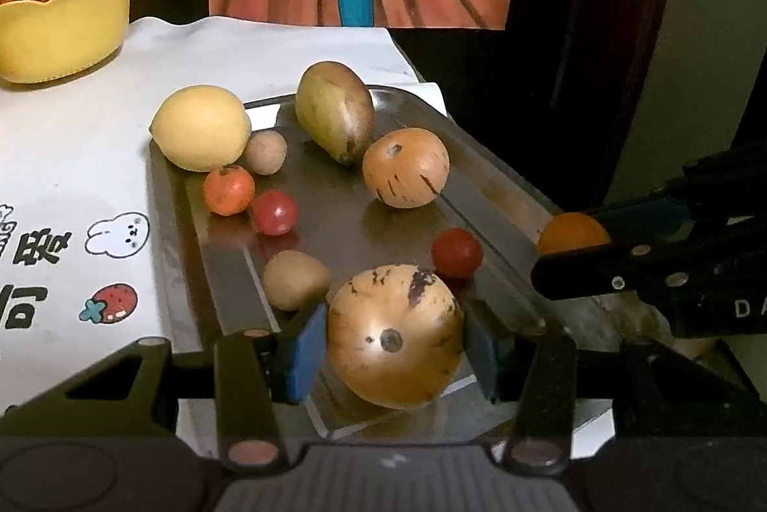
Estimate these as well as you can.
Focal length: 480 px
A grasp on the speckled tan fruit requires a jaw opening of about 0.05m.
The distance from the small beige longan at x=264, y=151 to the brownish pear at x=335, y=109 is 0.05m.
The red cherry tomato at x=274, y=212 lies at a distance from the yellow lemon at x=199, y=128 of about 0.08m.
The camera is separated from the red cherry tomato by 0.24m.
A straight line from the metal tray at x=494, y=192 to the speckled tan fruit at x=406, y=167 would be 0.06m long.
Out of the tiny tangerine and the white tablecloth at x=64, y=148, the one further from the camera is the white tablecloth.
